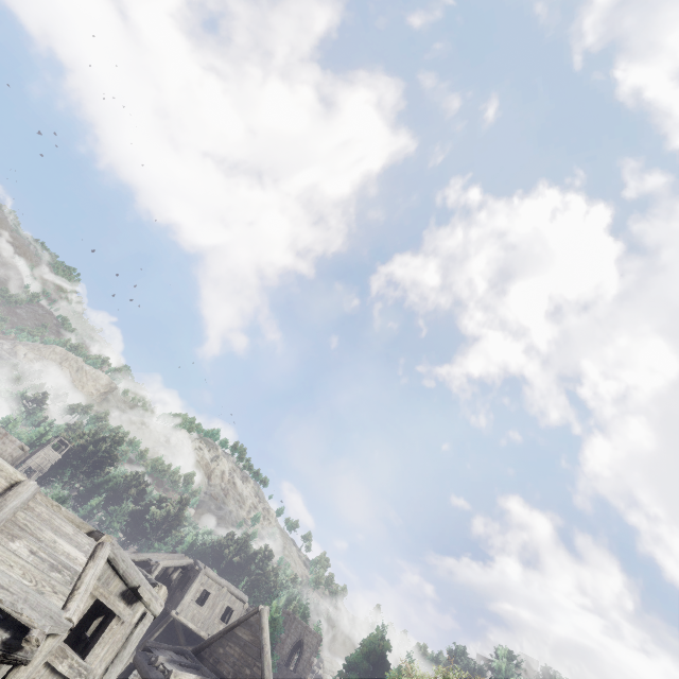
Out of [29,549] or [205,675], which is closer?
[29,549]

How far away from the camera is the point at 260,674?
14.3 meters

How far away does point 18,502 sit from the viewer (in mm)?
7734

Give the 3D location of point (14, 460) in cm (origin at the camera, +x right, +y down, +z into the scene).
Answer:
(-2977, 1112, 3108)

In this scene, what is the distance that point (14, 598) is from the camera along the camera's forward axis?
20.7 feet

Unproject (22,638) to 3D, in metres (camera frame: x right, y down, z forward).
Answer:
(-5.86, 5.53, 6.29)

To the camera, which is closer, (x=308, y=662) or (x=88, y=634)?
(x=88, y=634)

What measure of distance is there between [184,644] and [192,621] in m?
1.72

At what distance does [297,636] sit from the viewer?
41188mm

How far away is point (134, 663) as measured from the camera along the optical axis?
54.0ft

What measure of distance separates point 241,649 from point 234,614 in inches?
454

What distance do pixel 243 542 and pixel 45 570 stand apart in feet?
269

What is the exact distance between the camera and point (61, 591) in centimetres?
718

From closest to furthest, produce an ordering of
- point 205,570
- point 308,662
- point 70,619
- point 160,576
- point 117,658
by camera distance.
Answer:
1. point 70,619
2. point 117,658
3. point 205,570
4. point 160,576
5. point 308,662

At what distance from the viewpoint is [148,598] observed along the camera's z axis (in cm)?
920

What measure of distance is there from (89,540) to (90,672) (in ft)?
9.63

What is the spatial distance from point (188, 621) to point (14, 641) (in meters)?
22.7

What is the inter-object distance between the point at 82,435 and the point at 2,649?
3446 inches

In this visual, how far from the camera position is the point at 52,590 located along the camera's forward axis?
7.05 metres

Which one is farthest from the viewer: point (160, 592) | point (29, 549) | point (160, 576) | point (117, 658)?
point (160, 576)

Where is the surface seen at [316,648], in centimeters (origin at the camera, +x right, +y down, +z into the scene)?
(-283, 3832, 4206)

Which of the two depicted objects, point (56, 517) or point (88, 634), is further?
point (88, 634)

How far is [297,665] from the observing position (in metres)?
40.0
